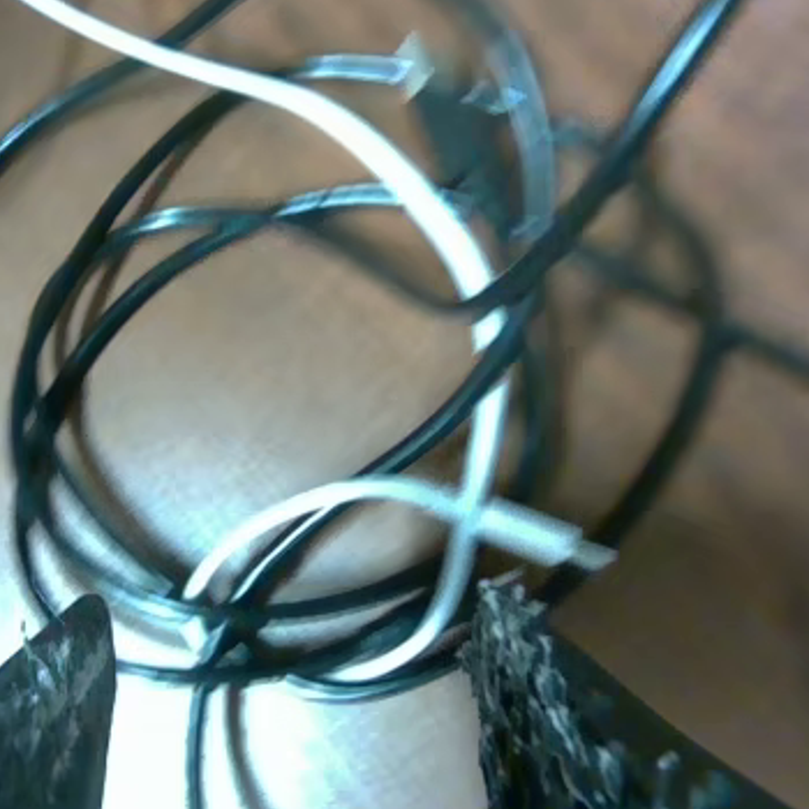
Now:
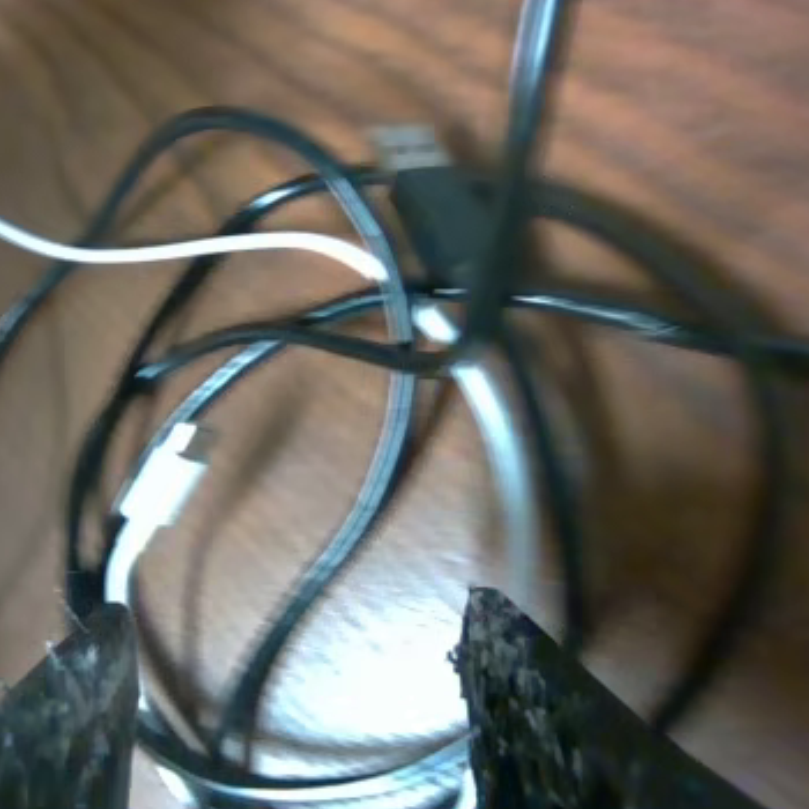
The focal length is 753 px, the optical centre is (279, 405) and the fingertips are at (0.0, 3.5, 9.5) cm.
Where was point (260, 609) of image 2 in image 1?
[193, 439]
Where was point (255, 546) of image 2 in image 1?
[202, 386]
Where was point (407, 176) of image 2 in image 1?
[428, 97]
